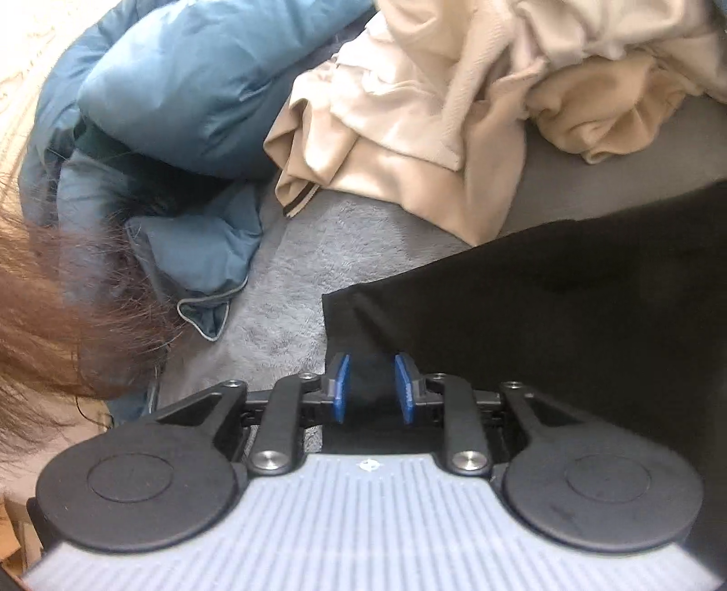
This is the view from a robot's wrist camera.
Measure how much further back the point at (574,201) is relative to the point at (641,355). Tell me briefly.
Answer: Around 3.7 centimeters deeper.
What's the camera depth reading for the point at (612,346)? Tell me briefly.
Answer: About 13.3 centimeters from the camera.
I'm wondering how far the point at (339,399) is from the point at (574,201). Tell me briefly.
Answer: ~16.2 centimeters
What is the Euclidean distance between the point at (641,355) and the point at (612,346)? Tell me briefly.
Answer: 1.7 centimeters
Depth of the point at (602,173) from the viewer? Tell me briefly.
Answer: 14.9 centimeters, roughly.
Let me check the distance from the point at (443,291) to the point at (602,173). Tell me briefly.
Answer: Looks like 11.9 centimeters.
